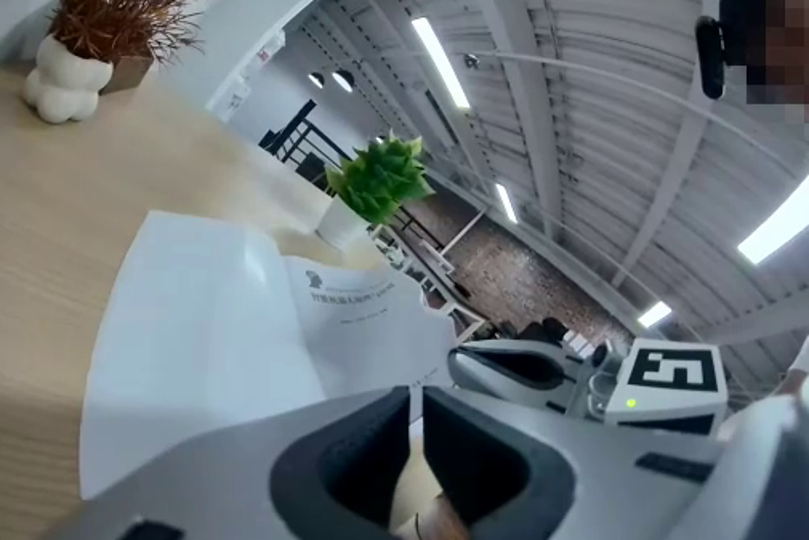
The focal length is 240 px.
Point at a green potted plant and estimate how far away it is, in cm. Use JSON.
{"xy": [383, 177], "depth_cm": 47.4}
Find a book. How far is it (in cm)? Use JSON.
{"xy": [217, 334], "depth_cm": 14.2}
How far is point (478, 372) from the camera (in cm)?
17.3
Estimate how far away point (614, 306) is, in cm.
355.2
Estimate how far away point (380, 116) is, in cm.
478.4
